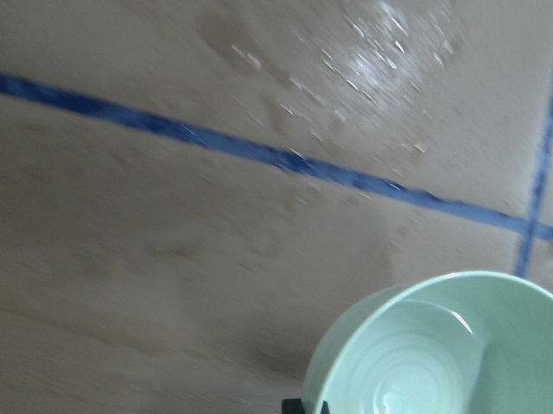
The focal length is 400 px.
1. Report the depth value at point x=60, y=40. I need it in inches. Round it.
The camera is 7 in from point x=60, y=40.
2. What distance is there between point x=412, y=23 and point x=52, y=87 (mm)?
Somewhere around 200 mm.
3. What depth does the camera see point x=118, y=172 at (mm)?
The camera is 197 mm from point x=118, y=172.
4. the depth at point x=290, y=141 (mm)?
The camera is 219 mm from point x=290, y=141.
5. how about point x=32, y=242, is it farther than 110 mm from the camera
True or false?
True
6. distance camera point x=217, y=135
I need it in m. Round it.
I'd say 0.21 m.
